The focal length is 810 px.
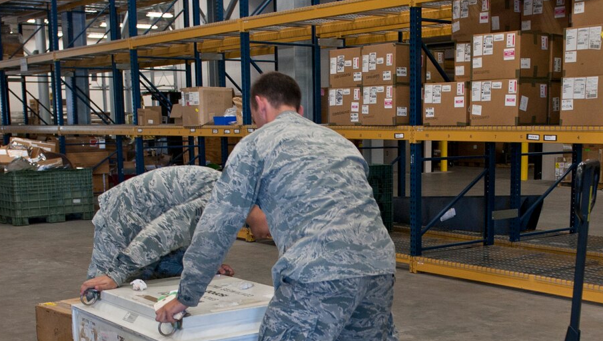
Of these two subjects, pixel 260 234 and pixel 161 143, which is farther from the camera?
pixel 161 143

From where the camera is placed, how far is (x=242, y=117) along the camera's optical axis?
10.9 meters

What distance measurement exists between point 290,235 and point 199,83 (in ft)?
37.9

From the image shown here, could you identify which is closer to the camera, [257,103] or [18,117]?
[257,103]

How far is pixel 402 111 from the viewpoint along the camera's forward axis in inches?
337

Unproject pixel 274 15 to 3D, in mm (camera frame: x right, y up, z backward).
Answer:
(-298, 1824, -9803)

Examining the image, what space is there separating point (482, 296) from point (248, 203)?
4.28 metres

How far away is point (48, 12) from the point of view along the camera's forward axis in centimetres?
1986

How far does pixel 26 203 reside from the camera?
1230cm

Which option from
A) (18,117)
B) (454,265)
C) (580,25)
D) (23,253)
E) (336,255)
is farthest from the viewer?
(18,117)

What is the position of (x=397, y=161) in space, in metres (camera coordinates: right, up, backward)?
(1.51, 0.13, -12.65)

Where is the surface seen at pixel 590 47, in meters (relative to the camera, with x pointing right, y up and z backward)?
(2.29, 0.97, -6.32)

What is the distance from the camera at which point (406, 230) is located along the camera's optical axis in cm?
1093

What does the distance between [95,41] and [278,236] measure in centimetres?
3563

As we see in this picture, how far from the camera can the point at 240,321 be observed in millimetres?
3280

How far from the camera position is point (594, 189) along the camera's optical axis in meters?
3.16

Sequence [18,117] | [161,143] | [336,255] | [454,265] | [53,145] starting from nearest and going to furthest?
[336,255] < [454,265] < [53,145] < [161,143] < [18,117]

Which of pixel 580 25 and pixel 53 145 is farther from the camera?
pixel 53 145

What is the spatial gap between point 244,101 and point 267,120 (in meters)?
7.56

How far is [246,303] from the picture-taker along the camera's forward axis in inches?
134

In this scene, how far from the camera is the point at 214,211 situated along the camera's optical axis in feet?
10.4

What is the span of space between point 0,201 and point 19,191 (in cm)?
63

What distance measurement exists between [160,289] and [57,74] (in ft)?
45.1
